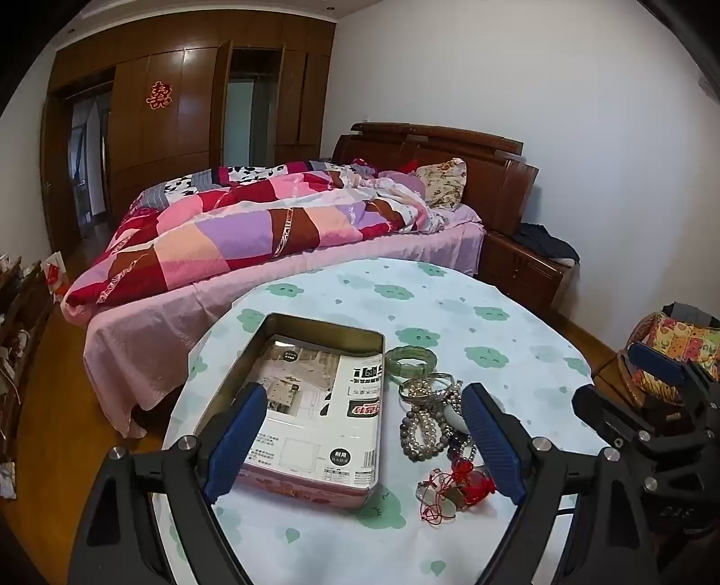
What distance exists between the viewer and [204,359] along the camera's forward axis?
0.989ft

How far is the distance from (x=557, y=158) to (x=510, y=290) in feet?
3.072

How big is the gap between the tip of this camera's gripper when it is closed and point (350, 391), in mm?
182

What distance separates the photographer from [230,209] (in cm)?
92.0

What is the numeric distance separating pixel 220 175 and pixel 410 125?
1.539 m

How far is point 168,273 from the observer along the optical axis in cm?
65.5

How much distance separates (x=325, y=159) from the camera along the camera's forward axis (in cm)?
287.5

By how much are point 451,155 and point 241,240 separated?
154.7 cm

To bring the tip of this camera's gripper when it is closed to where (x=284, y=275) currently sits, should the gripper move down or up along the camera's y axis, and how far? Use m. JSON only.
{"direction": "up", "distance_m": 0.148}

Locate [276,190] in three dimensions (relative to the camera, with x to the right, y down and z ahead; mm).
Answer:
(-383, -533, 1105)

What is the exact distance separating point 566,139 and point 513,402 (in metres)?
1.772

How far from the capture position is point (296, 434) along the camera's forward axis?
245 millimetres

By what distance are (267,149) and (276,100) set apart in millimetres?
634

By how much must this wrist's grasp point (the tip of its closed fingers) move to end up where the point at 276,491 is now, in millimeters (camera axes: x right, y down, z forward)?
(-72, 115, 55)

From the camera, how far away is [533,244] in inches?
52.23

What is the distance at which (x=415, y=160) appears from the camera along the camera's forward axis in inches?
70.82

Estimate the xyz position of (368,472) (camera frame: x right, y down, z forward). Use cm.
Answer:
(0.5, 14.6, 22.0)

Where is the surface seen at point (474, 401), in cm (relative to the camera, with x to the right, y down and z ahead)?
(4.4, 3.6, 10.0)

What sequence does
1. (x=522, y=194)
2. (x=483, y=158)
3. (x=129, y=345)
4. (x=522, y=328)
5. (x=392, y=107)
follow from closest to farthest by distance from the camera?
(x=522, y=328) < (x=129, y=345) < (x=522, y=194) < (x=483, y=158) < (x=392, y=107)

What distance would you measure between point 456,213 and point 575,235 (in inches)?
31.29

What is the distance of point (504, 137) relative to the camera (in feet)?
4.656

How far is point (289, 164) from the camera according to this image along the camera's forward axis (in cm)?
199.3

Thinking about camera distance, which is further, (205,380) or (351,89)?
(351,89)

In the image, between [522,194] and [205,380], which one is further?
[522,194]

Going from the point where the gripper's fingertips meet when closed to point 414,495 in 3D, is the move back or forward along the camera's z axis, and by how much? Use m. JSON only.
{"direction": "forward", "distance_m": 0.075}

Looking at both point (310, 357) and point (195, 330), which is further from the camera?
point (195, 330)

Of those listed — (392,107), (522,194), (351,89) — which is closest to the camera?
(522,194)
